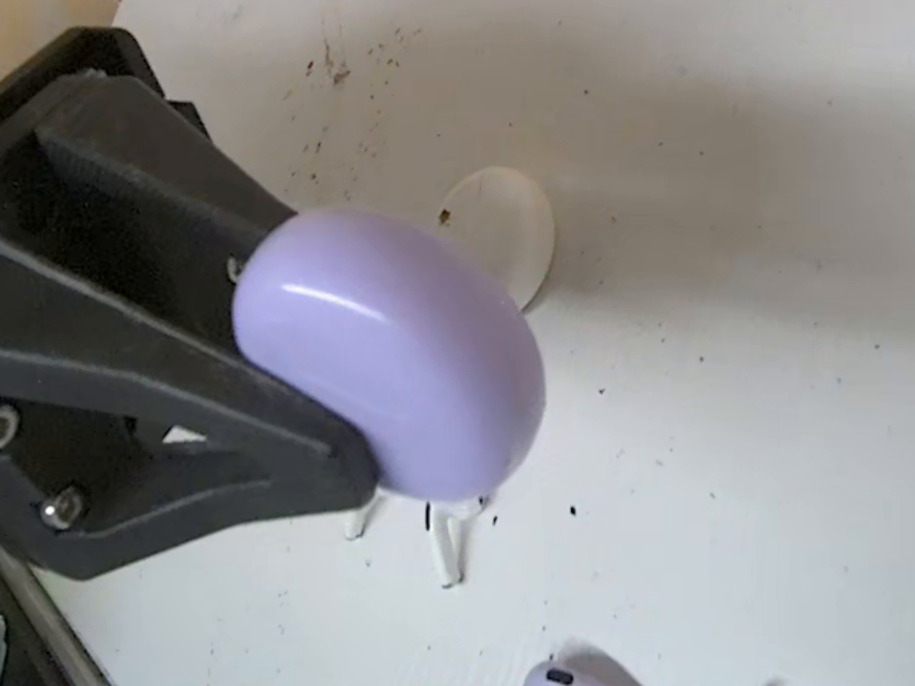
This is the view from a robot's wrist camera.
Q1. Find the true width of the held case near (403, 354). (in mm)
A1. 29 millimetres

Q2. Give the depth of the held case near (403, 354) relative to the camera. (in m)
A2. 0.129 metres

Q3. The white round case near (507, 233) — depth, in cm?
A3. 29.7 centimetres

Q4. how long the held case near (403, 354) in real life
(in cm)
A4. 4.6 centimetres

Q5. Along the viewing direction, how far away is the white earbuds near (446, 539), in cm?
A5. 28.8 centimetres

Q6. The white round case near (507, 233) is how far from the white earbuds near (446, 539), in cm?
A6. 8.8 centimetres

